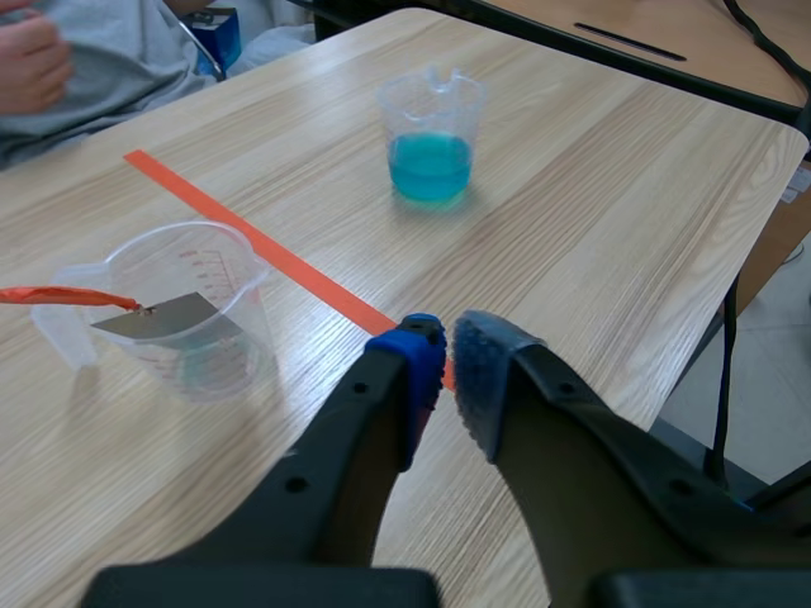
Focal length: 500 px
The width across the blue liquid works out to 2.9in.
